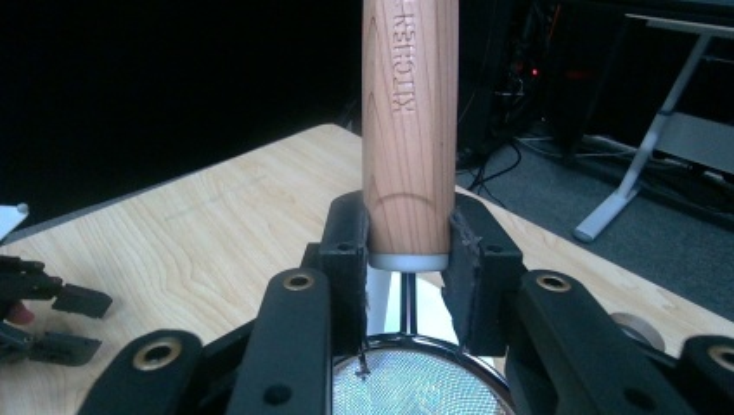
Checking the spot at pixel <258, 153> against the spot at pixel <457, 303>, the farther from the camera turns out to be the spot at pixel <258, 153>.
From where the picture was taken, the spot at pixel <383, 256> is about 0.096 m away.
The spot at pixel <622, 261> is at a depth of 1.244 m.
